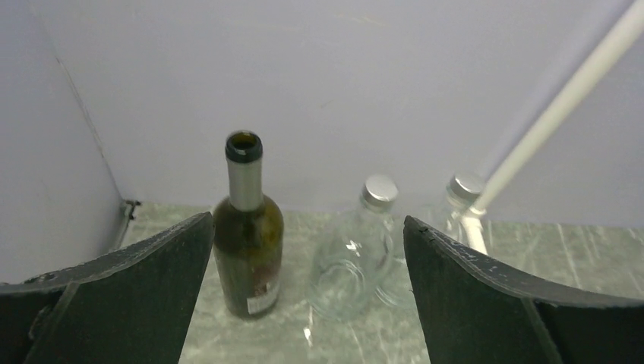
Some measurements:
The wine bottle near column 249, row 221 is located 16.2cm from the end effector's fingertips.
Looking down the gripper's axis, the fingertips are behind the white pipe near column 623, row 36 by 25.6cm.
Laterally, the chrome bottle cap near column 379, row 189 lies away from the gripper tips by 5.9cm right.
